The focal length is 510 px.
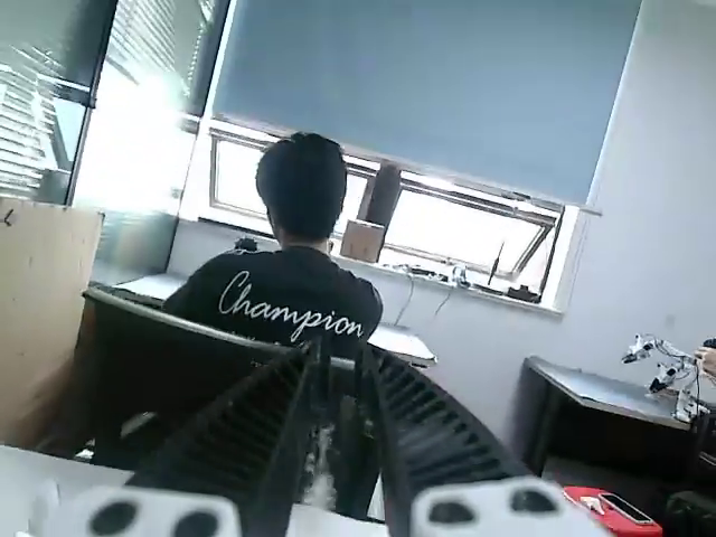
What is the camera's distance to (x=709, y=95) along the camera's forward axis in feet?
7.48

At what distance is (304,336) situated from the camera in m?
0.95

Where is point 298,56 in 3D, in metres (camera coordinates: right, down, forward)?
(-0.228, -0.880, 2.161)

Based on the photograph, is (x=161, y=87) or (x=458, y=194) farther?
(x=458, y=194)

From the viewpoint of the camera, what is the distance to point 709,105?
2.28 meters

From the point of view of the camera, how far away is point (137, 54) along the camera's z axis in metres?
1.57

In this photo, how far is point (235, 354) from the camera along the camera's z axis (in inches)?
30.35

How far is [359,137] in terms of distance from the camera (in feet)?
7.18

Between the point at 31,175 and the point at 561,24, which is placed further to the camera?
the point at 561,24

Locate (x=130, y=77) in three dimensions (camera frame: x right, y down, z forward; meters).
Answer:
(-0.676, -0.568, 1.556)

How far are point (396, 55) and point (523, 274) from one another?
1136 millimetres

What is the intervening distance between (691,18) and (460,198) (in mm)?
1296

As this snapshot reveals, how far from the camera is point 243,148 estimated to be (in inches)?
88.31

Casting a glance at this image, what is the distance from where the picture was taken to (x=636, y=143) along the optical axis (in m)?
2.29

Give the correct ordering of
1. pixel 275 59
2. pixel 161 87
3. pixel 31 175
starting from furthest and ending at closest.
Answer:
pixel 275 59 > pixel 161 87 > pixel 31 175

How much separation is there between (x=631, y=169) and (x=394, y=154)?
1081mm

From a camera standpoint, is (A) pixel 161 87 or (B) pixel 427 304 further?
(B) pixel 427 304

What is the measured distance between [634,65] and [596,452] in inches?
66.75

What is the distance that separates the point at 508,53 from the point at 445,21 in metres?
0.30

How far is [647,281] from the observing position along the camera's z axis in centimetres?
234.5

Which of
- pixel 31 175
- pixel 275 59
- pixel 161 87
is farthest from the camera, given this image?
pixel 275 59

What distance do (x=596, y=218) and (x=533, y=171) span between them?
1.274 ft

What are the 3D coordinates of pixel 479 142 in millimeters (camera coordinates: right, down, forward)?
(551, -524, 2200)
